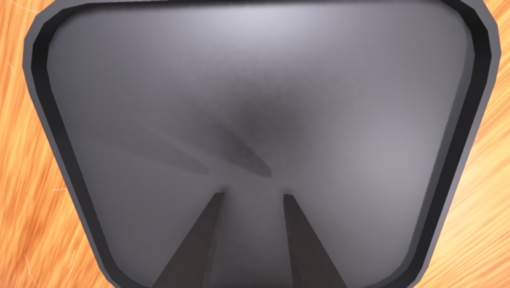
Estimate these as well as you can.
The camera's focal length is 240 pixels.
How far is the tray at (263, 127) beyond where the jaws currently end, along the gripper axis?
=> Roughly 0.6 in ahead of the tips.
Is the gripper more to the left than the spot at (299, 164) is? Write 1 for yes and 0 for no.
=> 1
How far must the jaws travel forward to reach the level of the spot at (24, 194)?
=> 0.8 in more.
